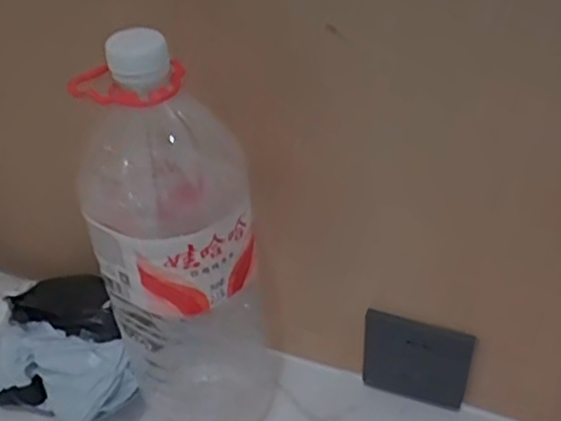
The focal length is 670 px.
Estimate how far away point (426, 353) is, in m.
0.540
